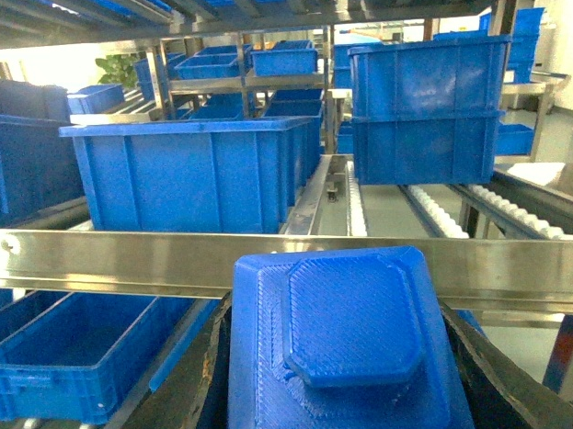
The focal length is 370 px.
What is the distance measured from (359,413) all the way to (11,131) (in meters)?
0.757

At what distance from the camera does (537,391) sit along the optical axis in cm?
6.2

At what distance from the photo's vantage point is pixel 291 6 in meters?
1.125

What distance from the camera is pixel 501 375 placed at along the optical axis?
0.219 feet

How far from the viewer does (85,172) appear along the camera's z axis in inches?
22.81

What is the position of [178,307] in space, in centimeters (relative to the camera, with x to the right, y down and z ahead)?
(-38.7, 33.5, 133.7)

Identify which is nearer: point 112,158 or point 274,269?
point 274,269

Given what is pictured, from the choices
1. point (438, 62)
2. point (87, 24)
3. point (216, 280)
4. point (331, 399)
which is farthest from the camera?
point (87, 24)

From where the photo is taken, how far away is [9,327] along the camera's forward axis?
3.633 feet

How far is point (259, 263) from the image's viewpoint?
0.076 metres

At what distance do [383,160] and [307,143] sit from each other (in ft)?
0.636

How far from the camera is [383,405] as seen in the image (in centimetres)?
6.1

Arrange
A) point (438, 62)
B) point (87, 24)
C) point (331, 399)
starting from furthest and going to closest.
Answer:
point (87, 24) → point (438, 62) → point (331, 399)

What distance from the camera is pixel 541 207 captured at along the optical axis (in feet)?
2.340

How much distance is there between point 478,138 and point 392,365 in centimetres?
92.5

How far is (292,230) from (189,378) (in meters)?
0.459

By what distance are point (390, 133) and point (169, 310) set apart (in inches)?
35.87

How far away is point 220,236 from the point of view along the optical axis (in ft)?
1.621

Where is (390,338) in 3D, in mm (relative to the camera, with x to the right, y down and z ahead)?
(18, 21, 63)

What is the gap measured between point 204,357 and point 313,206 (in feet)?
1.906

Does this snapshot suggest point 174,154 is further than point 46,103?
No

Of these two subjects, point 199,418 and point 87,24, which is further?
point 87,24

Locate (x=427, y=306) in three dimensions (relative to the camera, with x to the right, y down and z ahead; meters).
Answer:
(0.027, 0.018, 0.071)
